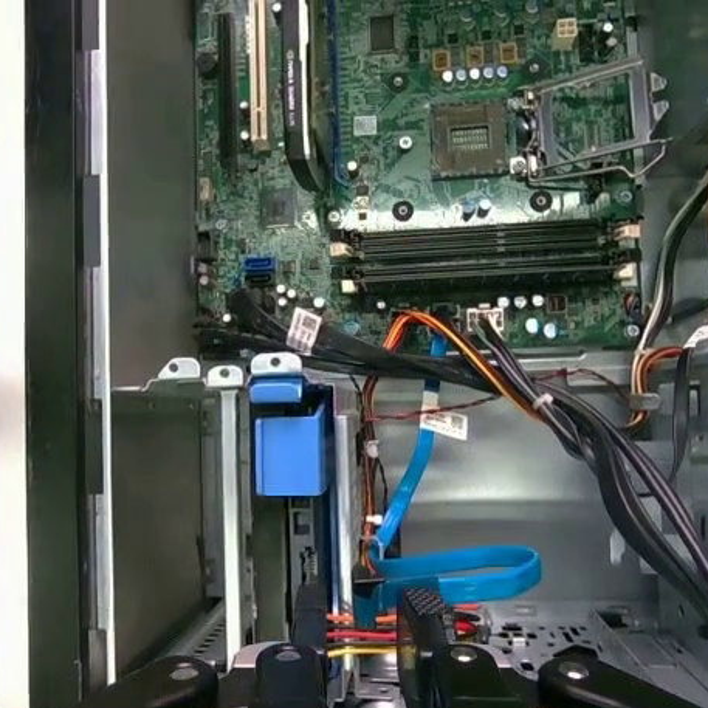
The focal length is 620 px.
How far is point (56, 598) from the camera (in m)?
0.198
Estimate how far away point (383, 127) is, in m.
0.350
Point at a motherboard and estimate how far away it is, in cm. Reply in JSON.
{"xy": [437, 155], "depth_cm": 34.3}
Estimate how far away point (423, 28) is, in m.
0.348
